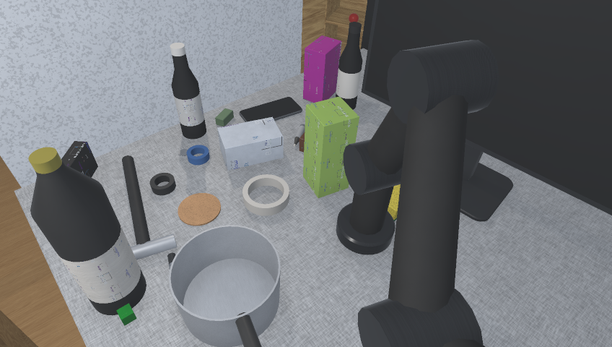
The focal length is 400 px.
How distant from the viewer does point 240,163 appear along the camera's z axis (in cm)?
90.6

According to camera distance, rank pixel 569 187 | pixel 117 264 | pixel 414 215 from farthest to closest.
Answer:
pixel 569 187
pixel 117 264
pixel 414 215

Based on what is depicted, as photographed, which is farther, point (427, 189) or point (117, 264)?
point (117, 264)

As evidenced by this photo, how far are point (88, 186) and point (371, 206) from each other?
0.435m

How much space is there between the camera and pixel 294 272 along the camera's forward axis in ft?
2.366

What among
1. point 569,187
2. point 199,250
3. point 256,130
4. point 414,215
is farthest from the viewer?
point 256,130

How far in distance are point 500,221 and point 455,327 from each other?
52.3cm

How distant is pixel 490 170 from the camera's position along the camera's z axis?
92.4 centimetres

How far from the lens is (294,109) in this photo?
42.33 inches

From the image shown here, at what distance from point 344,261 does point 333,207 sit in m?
0.135

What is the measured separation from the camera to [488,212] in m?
0.828

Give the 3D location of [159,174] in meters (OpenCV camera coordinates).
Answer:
(-0.319, 0.002, 0.862)

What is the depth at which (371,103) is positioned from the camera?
112.6cm

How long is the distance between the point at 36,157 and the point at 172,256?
1.034 feet

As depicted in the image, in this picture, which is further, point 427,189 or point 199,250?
point 199,250

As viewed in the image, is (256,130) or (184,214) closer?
(184,214)

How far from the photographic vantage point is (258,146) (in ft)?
2.922

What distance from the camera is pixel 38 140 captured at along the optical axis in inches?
45.65

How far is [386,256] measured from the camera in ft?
2.471

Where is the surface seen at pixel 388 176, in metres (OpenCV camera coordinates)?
(0.131, 0.005, 0.627)

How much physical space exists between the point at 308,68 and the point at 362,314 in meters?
0.772

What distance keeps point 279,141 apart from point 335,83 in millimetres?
325

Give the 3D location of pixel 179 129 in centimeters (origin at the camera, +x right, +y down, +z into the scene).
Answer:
(-32.3, -11.1, 100.8)
